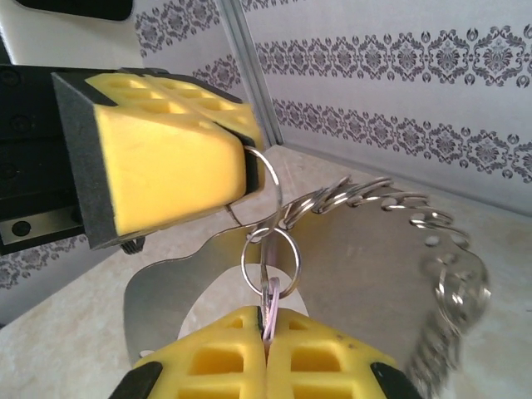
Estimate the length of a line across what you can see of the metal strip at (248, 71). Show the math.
Actual size ≈ 4.9 cm
Edge pixels: (241, 74), (261, 68)
Size in the image = √((261 − 241)² + (74 − 68)²) = 21 px
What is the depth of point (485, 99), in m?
0.426
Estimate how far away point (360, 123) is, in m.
0.624
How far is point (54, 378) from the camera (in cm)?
47.3
